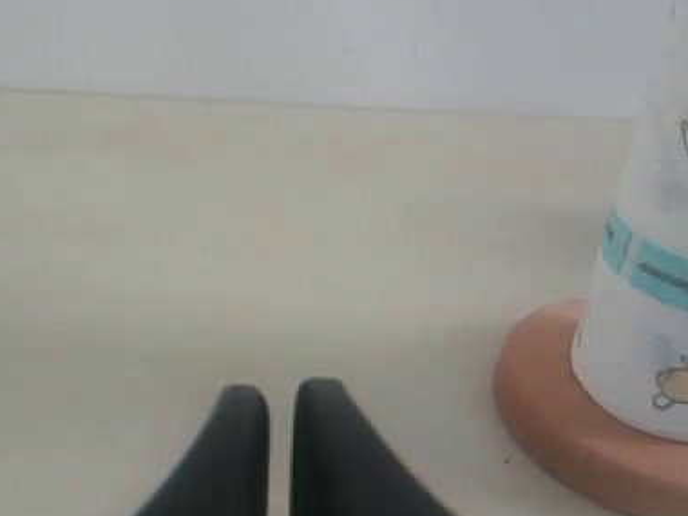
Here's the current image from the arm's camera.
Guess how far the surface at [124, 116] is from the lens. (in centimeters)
61.8 centimeters.
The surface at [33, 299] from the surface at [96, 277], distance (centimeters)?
3.5 centimeters.
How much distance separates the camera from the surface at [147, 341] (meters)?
0.405 meters.
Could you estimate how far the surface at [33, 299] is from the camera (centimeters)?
42.2 centimeters.
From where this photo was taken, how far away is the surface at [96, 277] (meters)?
0.444 meters.
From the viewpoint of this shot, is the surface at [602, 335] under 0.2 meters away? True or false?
False.
